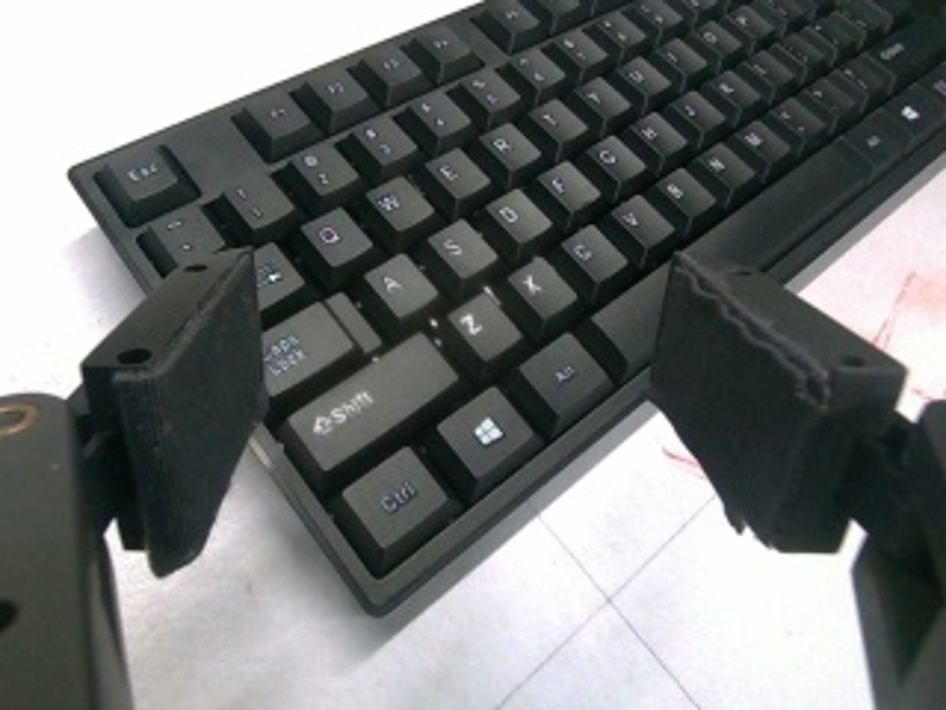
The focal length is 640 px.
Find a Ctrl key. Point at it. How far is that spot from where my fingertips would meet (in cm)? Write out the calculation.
Where the fingertips would meet: at (445, 327), depth: about 10.8 cm
Ctrl key: at (391, 510), depth: about 12.5 cm
Forward = object depth - fingertip depth = 12.5 - 10.8 = 1.7 cm
Right of the fingertips: about -1.0 cm
Down from the fingertips: about 3.5 cm
Total distance = sqrt(forward^2 + right^2 + down^2) = sqrt(1.7^2 + (-1.0)^2 + 3.5^2) = 4.0 cm
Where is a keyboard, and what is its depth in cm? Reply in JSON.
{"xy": [465, 181], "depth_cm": 16.4}
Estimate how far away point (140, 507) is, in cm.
7.8
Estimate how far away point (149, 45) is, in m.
0.199
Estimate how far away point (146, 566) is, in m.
0.130
